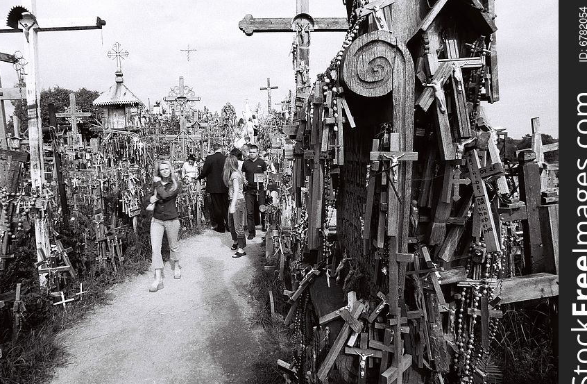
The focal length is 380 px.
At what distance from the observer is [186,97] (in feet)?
55.5

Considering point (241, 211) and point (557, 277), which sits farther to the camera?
point (241, 211)

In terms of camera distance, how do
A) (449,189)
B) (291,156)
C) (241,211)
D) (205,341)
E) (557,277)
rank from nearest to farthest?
(449,189)
(557,277)
(291,156)
(205,341)
(241,211)

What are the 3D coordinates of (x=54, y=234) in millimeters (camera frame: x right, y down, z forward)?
(-3909, 693, 6090)

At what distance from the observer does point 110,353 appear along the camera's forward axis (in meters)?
4.89

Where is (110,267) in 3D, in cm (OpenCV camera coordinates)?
(-352, 146, 718)

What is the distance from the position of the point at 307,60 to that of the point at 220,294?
4.19 metres

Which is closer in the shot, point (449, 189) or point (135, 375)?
point (449, 189)

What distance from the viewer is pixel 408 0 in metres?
2.51

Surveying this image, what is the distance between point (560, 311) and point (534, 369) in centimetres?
236

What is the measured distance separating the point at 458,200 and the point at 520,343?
10.1 ft

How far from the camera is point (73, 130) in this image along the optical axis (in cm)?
1250

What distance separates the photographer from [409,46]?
2512mm

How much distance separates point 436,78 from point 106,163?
9.95 m

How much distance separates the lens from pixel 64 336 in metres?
5.25

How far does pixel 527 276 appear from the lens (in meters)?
3.00

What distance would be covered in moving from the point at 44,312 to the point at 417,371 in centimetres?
519

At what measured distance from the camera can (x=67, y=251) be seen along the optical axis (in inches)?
240

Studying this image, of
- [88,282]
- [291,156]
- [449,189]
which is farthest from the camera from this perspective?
[88,282]

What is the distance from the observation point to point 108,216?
819 centimetres

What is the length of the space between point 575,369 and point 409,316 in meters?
0.94

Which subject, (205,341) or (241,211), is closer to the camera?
(205,341)

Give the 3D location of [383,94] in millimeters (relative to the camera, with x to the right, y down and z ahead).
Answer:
(543, -591, 2288)
